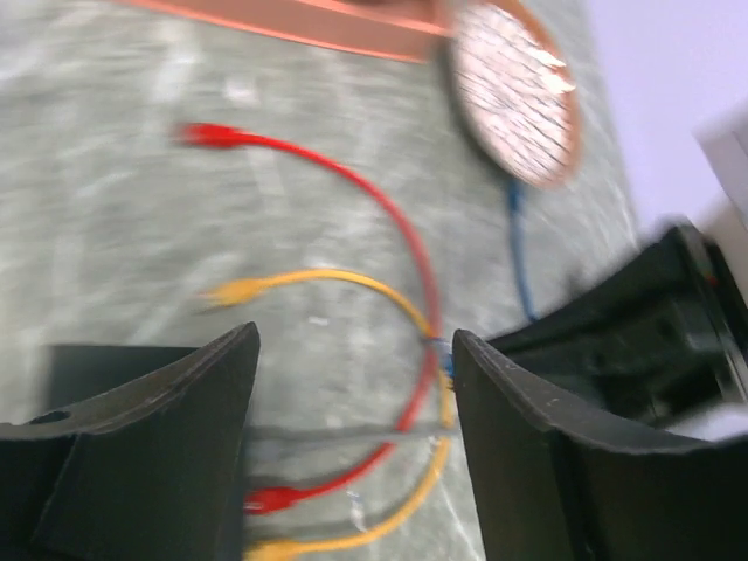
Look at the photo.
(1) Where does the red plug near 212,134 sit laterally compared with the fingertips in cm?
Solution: left: 9.5
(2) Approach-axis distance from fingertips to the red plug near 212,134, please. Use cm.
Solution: 16.7
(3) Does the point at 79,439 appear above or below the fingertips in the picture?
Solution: below
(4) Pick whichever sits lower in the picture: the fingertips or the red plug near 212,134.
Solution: the fingertips
